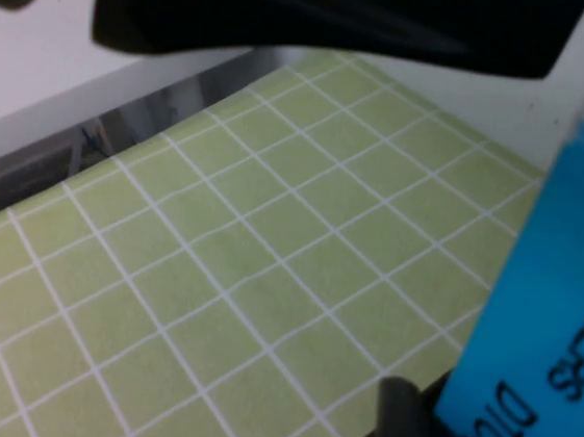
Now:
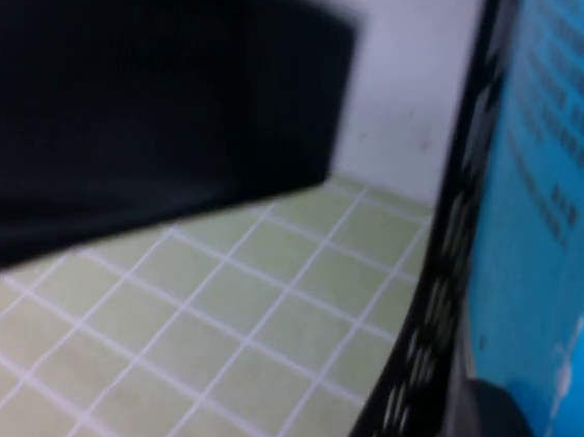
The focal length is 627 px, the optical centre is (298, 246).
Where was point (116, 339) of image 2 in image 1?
[266, 240]
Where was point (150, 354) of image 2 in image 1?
[292, 262]
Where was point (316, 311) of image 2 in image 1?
[459, 272]
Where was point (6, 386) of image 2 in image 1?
[166, 250]
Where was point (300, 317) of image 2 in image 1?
[441, 273]
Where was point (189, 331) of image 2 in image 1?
[333, 253]
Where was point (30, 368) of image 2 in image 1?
[189, 242]
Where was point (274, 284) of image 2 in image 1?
[425, 236]
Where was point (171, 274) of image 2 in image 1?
[331, 200]
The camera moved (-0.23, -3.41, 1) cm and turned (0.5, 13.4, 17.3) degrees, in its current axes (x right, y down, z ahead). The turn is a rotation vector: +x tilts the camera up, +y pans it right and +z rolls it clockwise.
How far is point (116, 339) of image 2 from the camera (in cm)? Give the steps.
In image 1: (266, 240)
Lens distortion: small
With the camera's turn undone = (266, 240) rotated by (-0.5, -13.4, -17.3) degrees = (117, 278)
Disparity in y = 278 - 339 = -61 px
Pixels from centre = 278 - 246 = 32 px
Depth = (focal length * move down - pixels from centre * move ahead) / disparity = (627 * (-3.41) - 32 * 1) / (-61) = (-2138.07 - 32) / (-61) = -2170.07 / (-61) = 35.6 cm
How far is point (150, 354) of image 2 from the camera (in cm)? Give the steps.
In image 1: (292, 262)
Lens distortion: small
With the camera's turn undone = (292, 262) rotated by (-0.5, -13.4, -17.3) degrees = (151, 292)
Disparity in y = 292 - 354 = -62 px
Pixels from centre = 292 - 246 = 46 px
Depth = (focal length * move down - pixels from centre * move ahead) / disparity = (627 * (-3.41) - 46 * 1) / (-62) = (-2138.07 - 46) / (-62) = -2184.07 / (-62) = 35.2 cm
